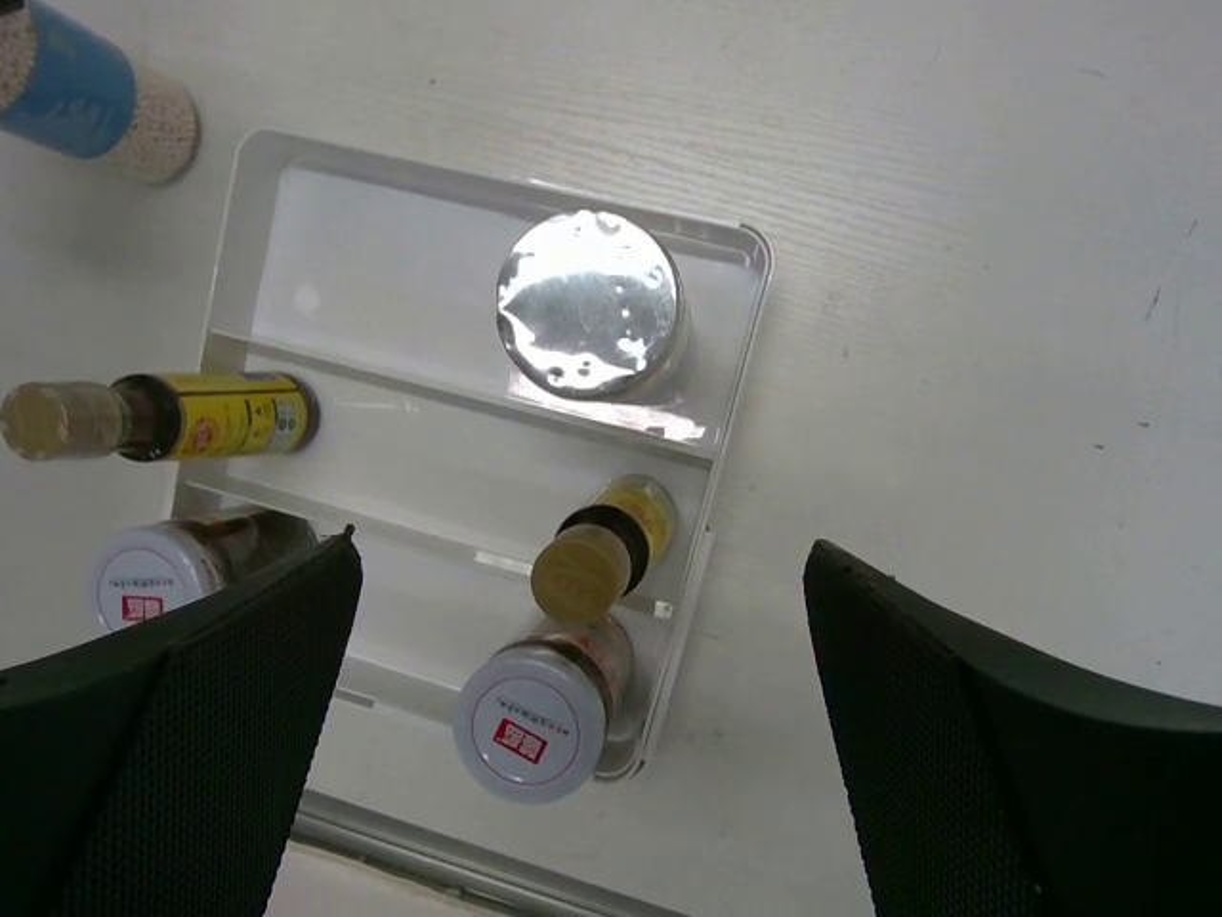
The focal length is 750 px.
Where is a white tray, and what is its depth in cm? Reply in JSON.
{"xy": [358, 262], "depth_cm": 39.2}
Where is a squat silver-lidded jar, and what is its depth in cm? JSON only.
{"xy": [592, 310], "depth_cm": 22.6}
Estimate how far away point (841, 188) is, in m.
0.359
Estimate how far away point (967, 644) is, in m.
0.092
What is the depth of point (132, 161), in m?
0.368
